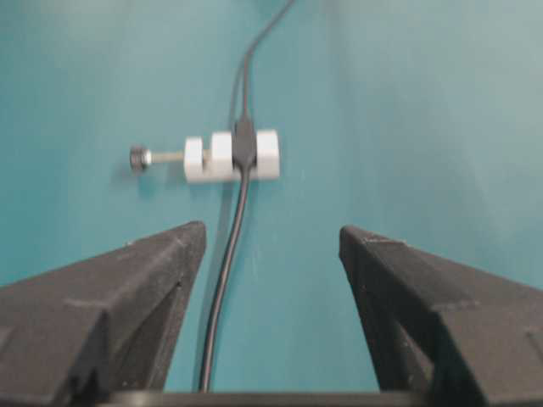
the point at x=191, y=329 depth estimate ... 300 millimetres
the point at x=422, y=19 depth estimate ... 500 millimetres
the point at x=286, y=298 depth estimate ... 309 millimetres
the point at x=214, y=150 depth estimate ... 358 millimetres
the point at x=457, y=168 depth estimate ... 372 millimetres
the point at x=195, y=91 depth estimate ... 441 millimetres
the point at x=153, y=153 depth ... 393 millimetres
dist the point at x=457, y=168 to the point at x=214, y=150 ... 168 millimetres
